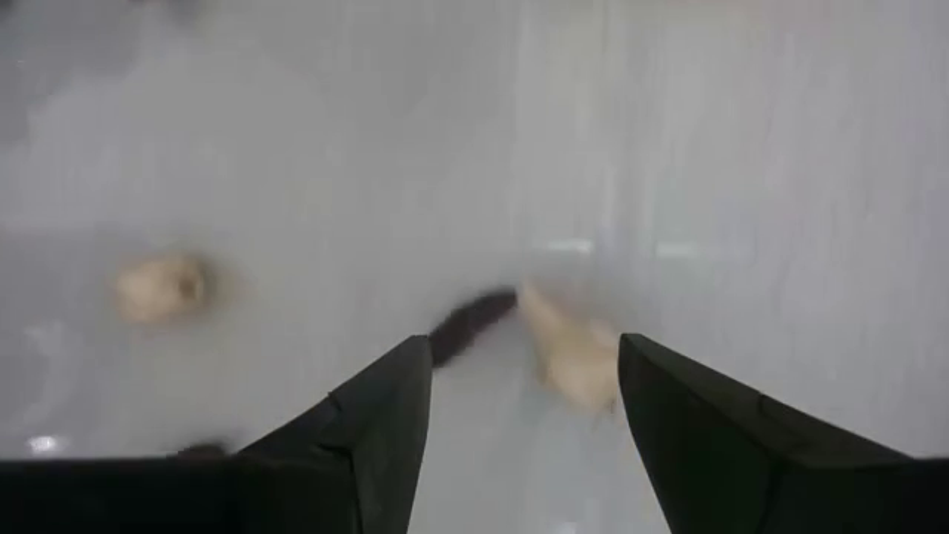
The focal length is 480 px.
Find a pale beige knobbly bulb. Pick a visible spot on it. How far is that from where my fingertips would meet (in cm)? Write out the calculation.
Where the fingertips would meet: pixel (522, 351), depth ≈ 10.9 cm
Pale beige knobbly bulb: pixel (159, 287), depth ≈ 24.6 cm
Forward = object depth − fingertip depth = 24.6 − 10.9 = 13.7 cm
Right of the fingertips ≈ -17.4 cm
Down from the fingertips ≈ -1.0 cm
Distance = √(forward² + right² + down²) = √(13.7² + (-17.4)² + (-1.0)²) = 22.2 cm
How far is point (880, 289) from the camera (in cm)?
22.7
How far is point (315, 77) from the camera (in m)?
0.270
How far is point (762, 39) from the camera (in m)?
0.238
